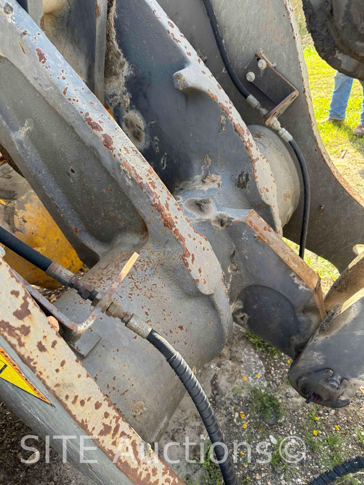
The black hydraulic hose at <305, 196> measures 2 cm across.
Tip to tip, the steel bracket plate at <270, 86> measures about 18 cm.
The black hydraulic hose at <305, 196> lies at roughly 173 cm from the camera.
The steel bracket plate at <270, 86> is at a depth of 172 cm.
